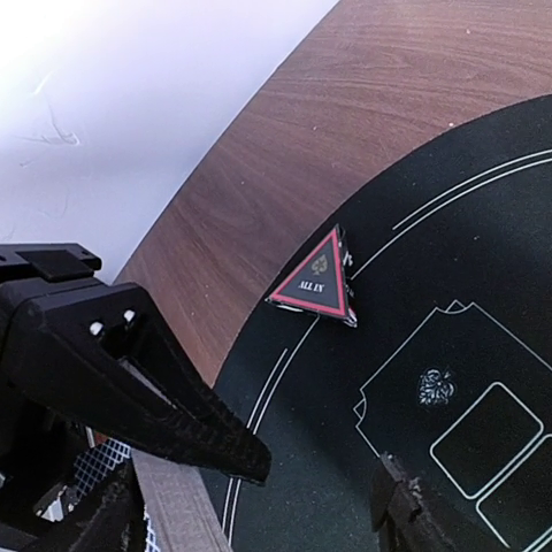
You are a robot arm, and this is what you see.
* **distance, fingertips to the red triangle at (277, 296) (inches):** 6.5
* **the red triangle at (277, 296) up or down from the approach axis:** down
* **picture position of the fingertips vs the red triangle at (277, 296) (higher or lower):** lower
